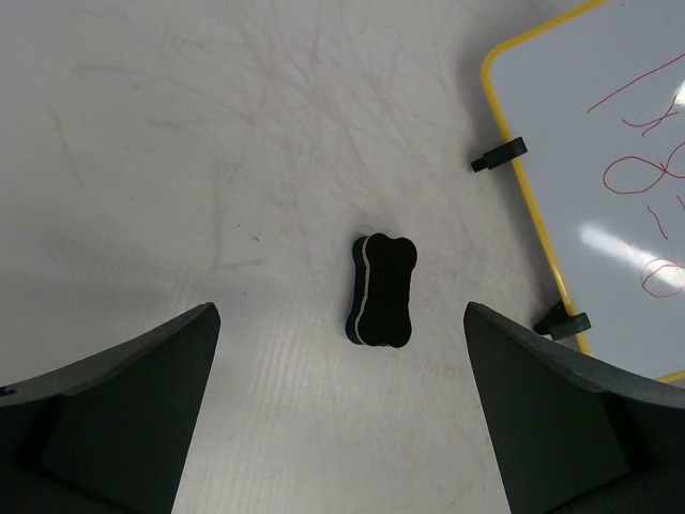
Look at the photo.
left or right from the gripper to the small black eraser block located at column 379, row 321 = right
the small black eraser block located at column 379, row 321 ahead of fingertips along the gripper's axis = 2.3in
